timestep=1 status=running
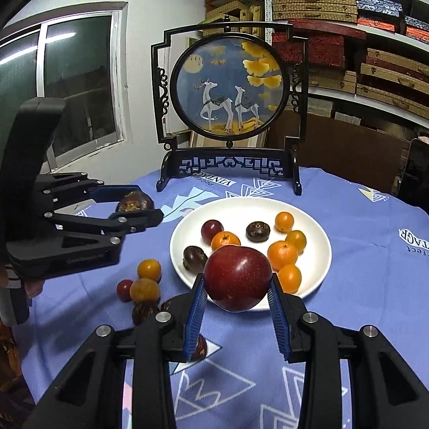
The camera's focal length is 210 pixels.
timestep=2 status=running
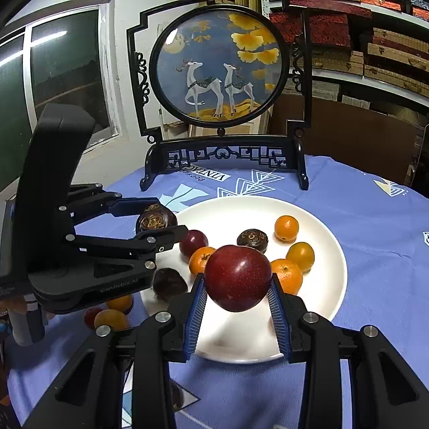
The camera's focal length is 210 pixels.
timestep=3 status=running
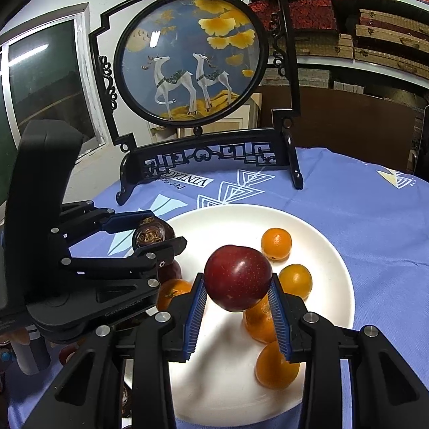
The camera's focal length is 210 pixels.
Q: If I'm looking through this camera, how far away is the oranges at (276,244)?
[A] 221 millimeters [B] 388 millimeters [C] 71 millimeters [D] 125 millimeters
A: [A] 221 millimeters
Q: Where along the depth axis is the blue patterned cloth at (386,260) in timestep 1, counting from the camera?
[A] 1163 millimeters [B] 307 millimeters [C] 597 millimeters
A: [B] 307 millimeters
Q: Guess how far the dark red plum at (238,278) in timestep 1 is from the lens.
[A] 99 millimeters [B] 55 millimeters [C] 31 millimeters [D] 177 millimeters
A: [A] 99 millimeters
